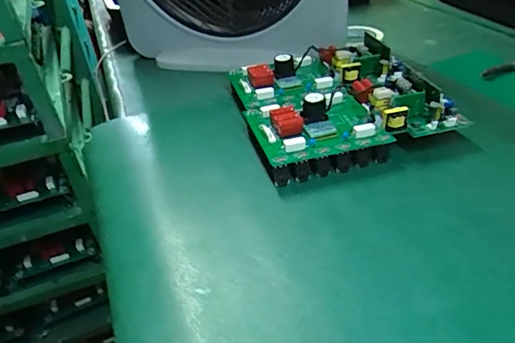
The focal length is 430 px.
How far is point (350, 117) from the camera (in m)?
0.507
